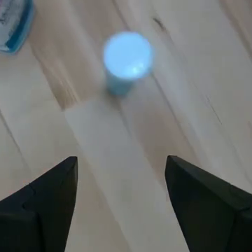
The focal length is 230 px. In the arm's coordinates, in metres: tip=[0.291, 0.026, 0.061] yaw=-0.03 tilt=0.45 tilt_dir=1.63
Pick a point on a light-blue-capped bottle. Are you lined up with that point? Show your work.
Light-blue-capped bottle: at (127, 59)
Where the gripper would land: (119, 159)
Offset right in the image ≈ 0.001 m
Offset up in the image ≈ 0.056 m
Image right, in the arm's axes = (cos(yaw), sin(yaw)) = (cos(-0.03), sin(-0.03)) = (1.000, -0.030)
Image up, in the arm's axes = (-sin(yaw), cos(yaw)) = (0.030, 1.000)
Move = offset right × image right + offset up × image up = 0.001 × (1.000, -0.030) + 0.056 × (0.030, 1.000) = (0.003, 0.056) m
New position = tip + move = (0.291, 0.026) + (0.003, 0.056) = (0.294, 0.082) m
Length of the move = √(0.003² + 0.056²) = 0.056 m
Lined up (within 0.02 m)? 0.056 ≥ 0.02, so no
